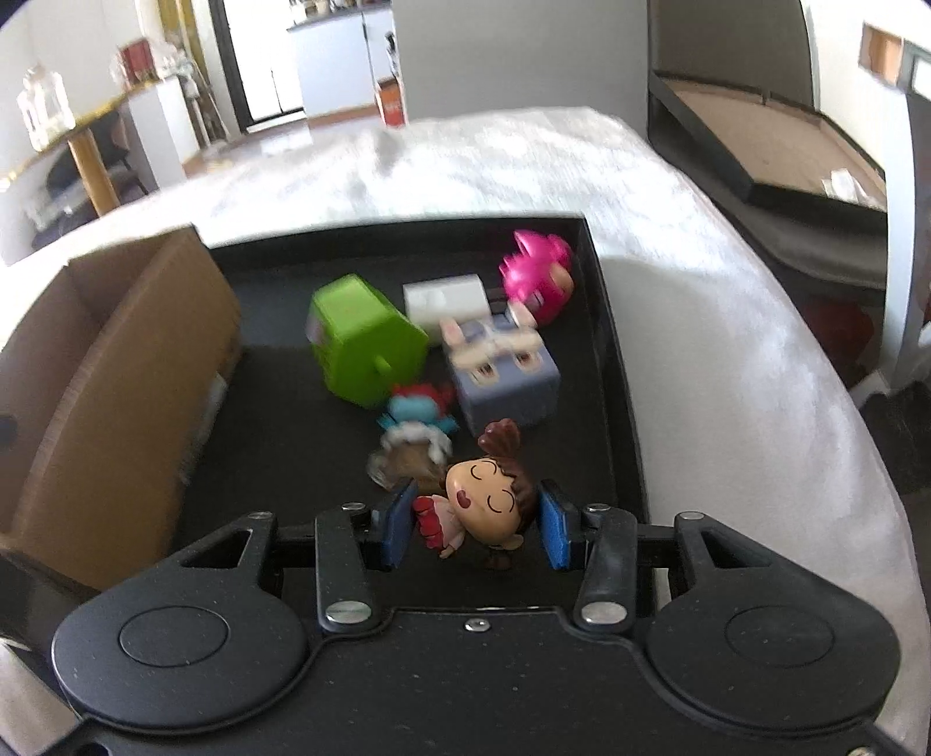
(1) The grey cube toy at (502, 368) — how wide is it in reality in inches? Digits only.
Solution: 1.6
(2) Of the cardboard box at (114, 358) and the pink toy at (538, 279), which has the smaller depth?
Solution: cardboard box
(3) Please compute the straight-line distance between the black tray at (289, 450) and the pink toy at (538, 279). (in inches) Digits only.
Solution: 6.0
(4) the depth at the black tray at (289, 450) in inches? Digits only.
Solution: 7.7
